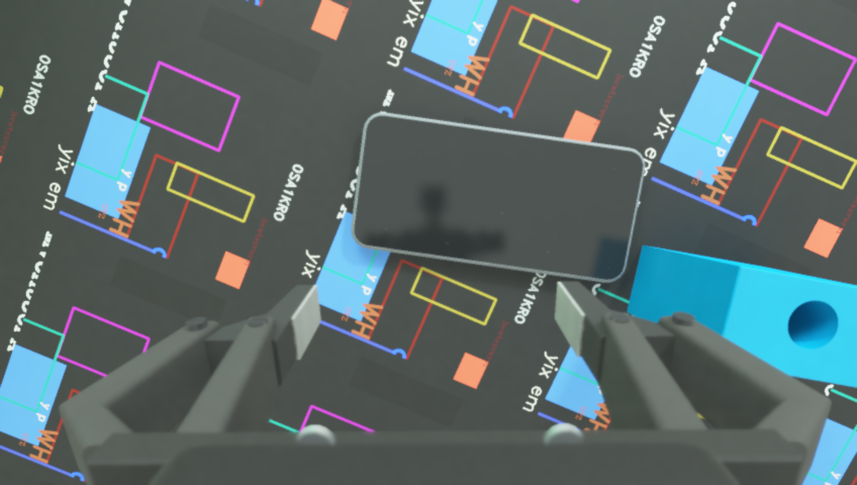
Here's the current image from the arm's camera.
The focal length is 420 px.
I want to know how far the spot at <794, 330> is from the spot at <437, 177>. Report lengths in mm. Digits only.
183
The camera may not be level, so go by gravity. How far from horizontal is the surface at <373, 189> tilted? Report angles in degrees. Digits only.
0
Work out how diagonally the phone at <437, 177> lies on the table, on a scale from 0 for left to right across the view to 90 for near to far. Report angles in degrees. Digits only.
8
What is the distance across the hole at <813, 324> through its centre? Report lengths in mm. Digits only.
20
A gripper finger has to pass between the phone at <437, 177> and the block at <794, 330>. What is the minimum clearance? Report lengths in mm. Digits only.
10
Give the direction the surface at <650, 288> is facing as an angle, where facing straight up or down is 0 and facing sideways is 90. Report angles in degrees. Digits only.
90
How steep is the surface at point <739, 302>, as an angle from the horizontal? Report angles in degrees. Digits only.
0
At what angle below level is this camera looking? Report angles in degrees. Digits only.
84
